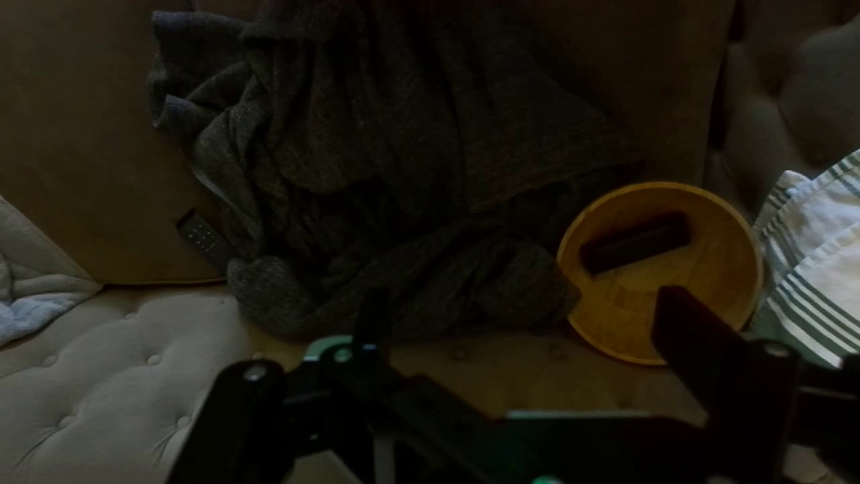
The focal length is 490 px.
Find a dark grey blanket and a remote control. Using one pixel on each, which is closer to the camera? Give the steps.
Dark grey blanket: at (376, 148), depth ≈ 69.7 cm
Remote control: at (203, 239), depth ≈ 81.7 cm
Depths: 69.7 < 81.7
Answer: dark grey blanket
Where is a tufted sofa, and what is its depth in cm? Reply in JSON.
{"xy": [120, 376], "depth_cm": 75.7}
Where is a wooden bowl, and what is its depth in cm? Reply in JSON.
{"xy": [718, 275], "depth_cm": 73.8}
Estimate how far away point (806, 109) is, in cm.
62.2
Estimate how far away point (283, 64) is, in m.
0.663
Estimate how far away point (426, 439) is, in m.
0.084
